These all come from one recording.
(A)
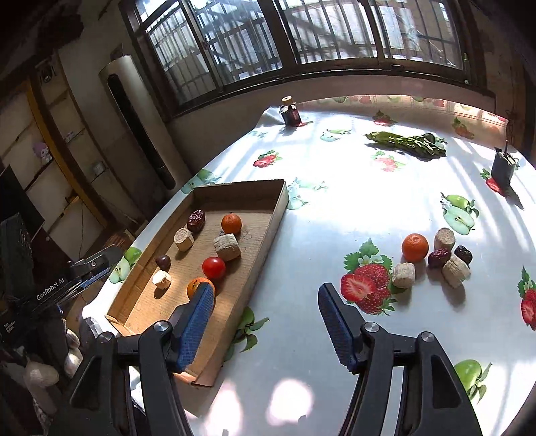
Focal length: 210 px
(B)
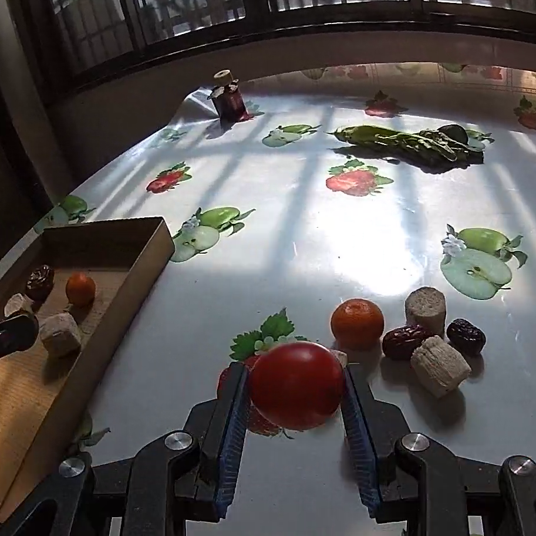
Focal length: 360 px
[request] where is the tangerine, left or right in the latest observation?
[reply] Right
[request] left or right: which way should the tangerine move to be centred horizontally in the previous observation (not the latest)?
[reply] Left
